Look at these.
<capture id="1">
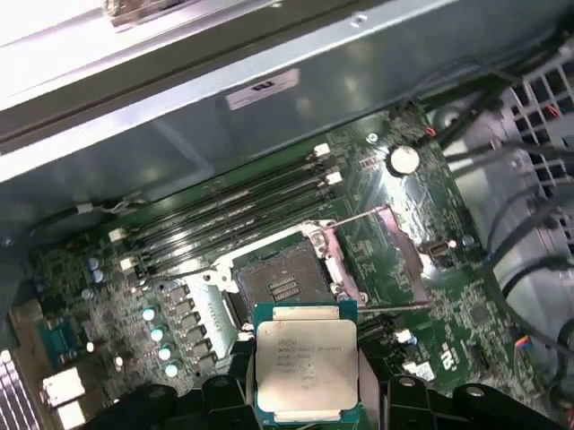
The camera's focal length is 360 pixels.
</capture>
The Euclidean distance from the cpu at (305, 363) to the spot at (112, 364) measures 6.7 in.
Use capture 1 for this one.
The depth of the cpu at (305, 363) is 5.8 in.
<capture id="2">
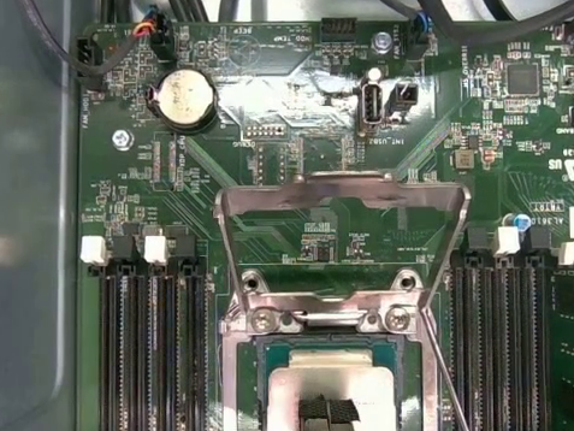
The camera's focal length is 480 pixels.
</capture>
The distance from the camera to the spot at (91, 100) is 7.0 in.
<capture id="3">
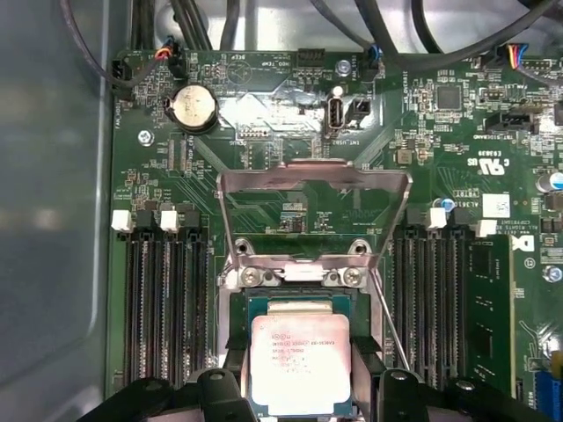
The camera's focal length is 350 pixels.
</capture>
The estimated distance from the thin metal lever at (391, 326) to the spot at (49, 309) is 5.6 in.
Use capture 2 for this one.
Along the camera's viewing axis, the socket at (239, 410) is 6.5 in out.
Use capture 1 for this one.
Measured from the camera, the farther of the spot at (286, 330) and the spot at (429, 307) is the spot at (429, 307).
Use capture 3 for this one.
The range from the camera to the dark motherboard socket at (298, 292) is 6.2 in.
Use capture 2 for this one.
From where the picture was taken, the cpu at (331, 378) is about 6.3 in away.
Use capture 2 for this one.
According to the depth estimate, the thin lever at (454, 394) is 6.3 in from the camera.
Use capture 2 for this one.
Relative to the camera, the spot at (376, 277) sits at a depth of 6.7 in.
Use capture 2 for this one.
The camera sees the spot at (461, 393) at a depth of 6.4 in.
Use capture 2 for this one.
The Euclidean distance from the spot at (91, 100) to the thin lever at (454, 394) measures 6.6 in.
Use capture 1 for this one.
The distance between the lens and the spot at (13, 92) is 10.6 in.
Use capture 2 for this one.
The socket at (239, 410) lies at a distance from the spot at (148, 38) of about 5.5 in.
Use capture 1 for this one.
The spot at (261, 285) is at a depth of 9.8 in.
